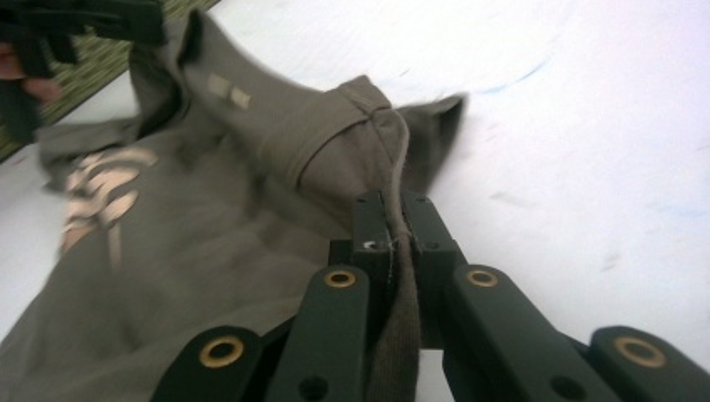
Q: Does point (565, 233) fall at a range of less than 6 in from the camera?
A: Yes.
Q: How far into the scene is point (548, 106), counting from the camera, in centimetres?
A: Somewhere near 17.0 cm.
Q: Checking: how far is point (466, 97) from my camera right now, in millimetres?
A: Estimated at 191 mm.
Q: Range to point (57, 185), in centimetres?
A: Looks like 26.6 cm.
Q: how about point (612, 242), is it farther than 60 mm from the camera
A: Yes.
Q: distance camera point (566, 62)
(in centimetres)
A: It's 18.6 cm away.
